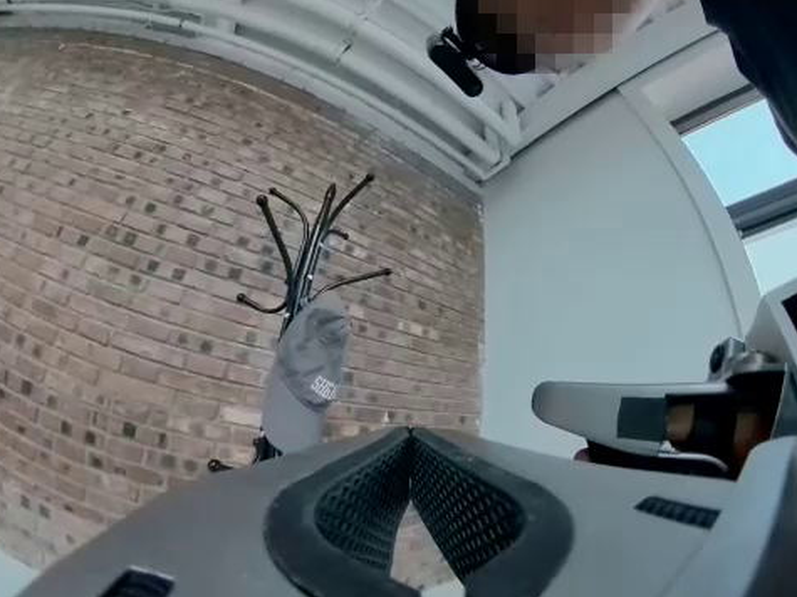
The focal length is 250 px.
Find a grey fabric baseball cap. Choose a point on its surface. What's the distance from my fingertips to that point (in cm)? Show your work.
Where the fingertips would meet: pixel (424, 422), depth ≈ 11.0 cm
Grey fabric baseball cap: pixel (304, 381), depth ≈ 35.6 cm
Forward = object depth - fingertip depth = 35.6 - 11.0 = 24.6 cm
Right of the fingertips ≈ -16.2 cm
Down from the fingertips ≈ 5.9 cm
Total distance = √(forward² + right² + down²) = √(24.6² + (-16.2)² + 5.9²) = 30.0 cm
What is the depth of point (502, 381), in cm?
113.1
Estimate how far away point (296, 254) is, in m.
0.824
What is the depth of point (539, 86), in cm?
114.1
